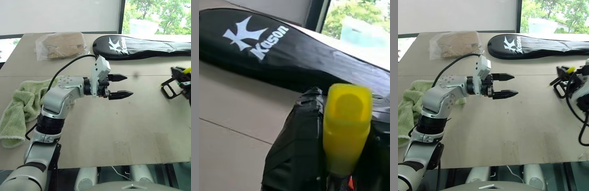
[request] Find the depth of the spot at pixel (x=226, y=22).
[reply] 46.8 centimetres.
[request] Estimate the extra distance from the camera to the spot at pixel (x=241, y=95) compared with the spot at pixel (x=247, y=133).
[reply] 5.3 centimetres.
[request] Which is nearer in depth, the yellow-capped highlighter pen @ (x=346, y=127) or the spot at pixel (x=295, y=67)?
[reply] The yellow-capped highlighter pen @ (x=346, y=127).
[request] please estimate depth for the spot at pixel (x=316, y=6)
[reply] 74.9 centimetres.
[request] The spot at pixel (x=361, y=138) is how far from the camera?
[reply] 6.3 centimetres.
